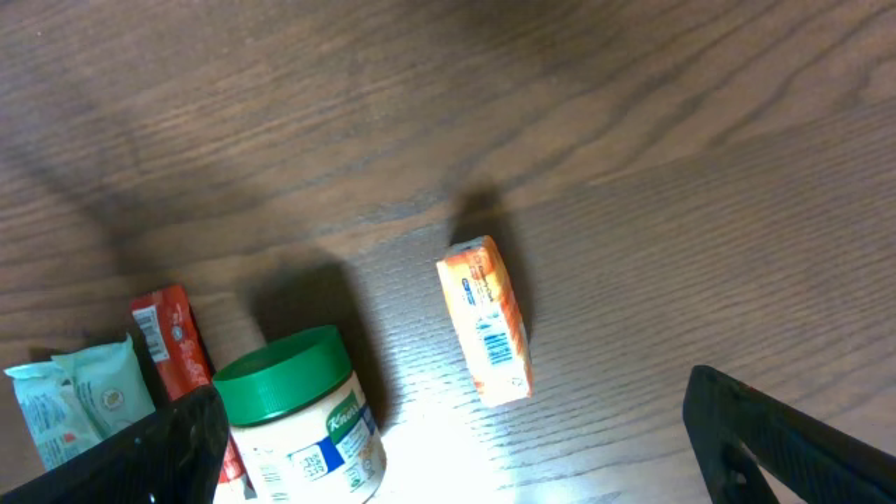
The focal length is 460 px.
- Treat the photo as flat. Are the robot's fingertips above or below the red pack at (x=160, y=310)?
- In the photo, the robot's fingertips are below the red pack at (x=160, y=310).
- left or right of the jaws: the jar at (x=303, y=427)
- Left for the jar at (x=303, y=427).
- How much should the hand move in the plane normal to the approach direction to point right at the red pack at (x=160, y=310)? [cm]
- It's 16.8 cm left and 7.2 cm down.
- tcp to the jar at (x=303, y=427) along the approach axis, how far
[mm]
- 84 mm forward.
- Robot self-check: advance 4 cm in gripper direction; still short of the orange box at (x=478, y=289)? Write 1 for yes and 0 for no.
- 1
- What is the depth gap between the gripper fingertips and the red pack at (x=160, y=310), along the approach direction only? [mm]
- 155 mm in the pointing direction.
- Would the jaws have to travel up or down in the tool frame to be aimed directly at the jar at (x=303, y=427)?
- It's down in the gripper's frame.
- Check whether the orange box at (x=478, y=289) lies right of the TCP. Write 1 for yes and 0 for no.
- 1
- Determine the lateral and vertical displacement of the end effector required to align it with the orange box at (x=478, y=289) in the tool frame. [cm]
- Shift 1.5 cm right and 3.0 cm down.
